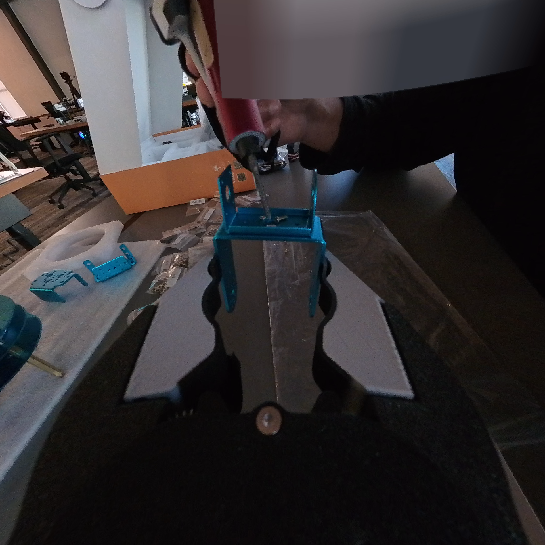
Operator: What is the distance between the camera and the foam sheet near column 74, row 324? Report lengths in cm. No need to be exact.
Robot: approximately 28 cm
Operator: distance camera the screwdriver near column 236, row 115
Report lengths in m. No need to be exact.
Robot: approximately 0.10 m
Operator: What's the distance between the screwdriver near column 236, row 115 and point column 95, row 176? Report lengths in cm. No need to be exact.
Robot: approximately 440 cm
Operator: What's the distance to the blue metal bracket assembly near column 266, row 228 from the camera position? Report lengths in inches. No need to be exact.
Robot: approximately 4 in
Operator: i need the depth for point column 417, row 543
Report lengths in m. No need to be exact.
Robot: approximately 0.04 m
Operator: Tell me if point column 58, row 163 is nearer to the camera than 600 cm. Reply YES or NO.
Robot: YES
